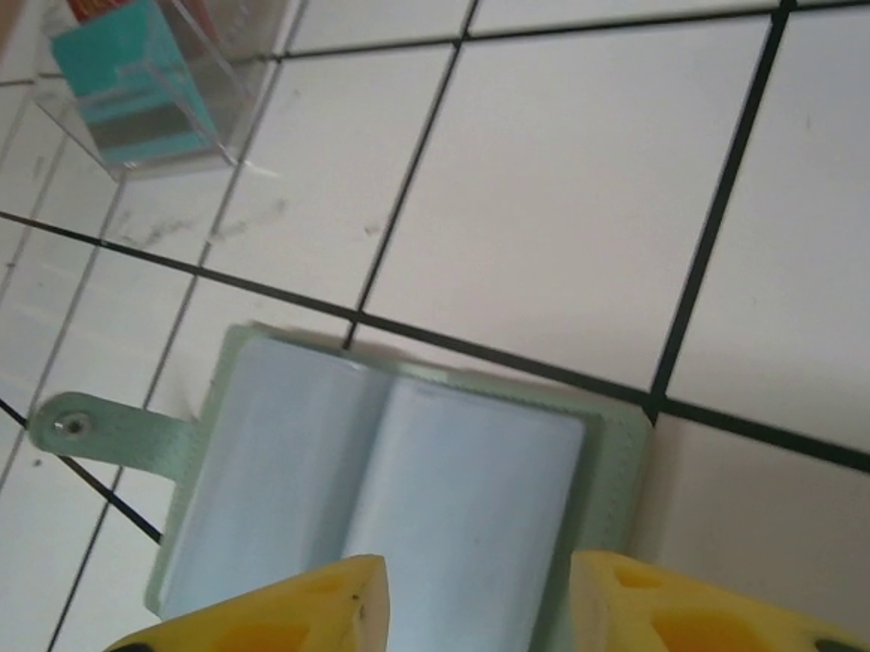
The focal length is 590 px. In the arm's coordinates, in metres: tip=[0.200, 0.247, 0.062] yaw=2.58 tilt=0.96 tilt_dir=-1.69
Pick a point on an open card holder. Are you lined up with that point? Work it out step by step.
Open card holder: pixel (390, 494)
Going straight down, the gripper lands at: (592, 583)
Gap right in the image ≈ -0.049 m
Gap up in the image ≈ 0.023 m
Image right, in the arm's axes = (cos(yaw), sin(yaw)) = (cos(2.58), sin(2.58)) = (-0.846, 0.533)
Image up, in the arm's axes = (-sin(yaw), cos(yaw)) = (-0.533, -0.846)
Move = gap right × image right + gap up × image up = -0.049 × (-0.846, 0.533) + 0.023 × (-0.533, -0.846) = (0.029, -0.046) m
Target = tip + move = (0.200, 0.247) + (0.029, -0.046) = (0.229, 0.201) m
Distance to move = √(0.029² + (-0.046)²) = 0.054 m
Lined up (within 0.02 m)? 0.054 ≥ 0.02, so no
